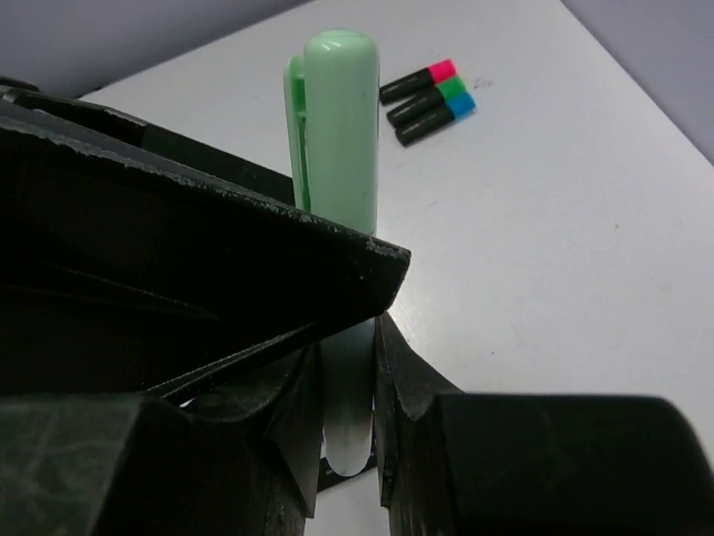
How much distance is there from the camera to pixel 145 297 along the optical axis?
0.07m

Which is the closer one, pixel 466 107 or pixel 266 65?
pixel 466 107

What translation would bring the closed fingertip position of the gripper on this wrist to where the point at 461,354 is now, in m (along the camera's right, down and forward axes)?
(0.104, 0.073, 0.303)

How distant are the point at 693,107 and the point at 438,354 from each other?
0.42 meters

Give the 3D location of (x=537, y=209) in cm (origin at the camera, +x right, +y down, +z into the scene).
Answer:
(19.8, -6.5, 50.4)

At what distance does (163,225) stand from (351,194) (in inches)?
1.41

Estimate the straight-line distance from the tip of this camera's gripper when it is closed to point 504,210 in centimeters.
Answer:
40.1

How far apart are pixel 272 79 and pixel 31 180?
0.58 meters

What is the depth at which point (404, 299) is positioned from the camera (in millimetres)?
476

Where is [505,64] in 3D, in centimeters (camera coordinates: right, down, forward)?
(18.6, -26.7, 57.7)

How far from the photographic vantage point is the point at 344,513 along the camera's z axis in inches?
15.29

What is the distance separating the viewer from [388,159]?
536 millimetres

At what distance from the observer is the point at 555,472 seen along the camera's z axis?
0.100ft

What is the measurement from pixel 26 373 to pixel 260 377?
0.04 m

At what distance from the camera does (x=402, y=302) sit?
475 mm

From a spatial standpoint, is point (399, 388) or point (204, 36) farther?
point (204, 36)

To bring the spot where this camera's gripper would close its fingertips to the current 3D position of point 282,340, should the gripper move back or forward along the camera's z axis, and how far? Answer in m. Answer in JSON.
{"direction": "back", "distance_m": 0.066}

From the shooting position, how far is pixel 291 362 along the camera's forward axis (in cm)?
9.6

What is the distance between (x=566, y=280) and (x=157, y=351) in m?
0.47

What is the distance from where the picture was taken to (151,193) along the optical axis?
65 millimetres

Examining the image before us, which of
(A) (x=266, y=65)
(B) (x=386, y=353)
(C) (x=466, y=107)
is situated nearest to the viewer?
(B) (x=386, y=353)

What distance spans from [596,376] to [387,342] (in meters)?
0.41

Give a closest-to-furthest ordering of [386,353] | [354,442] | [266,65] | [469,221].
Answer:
[354,442] → [386,353] → [469,221] → [266,65]

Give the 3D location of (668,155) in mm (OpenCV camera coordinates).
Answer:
(364, -132, 520)

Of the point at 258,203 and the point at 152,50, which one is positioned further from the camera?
the point at 152,50

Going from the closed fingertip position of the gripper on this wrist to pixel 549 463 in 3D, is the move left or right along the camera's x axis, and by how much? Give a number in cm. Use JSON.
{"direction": "right", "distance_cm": 1.8}

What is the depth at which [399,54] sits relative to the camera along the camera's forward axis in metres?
0.59
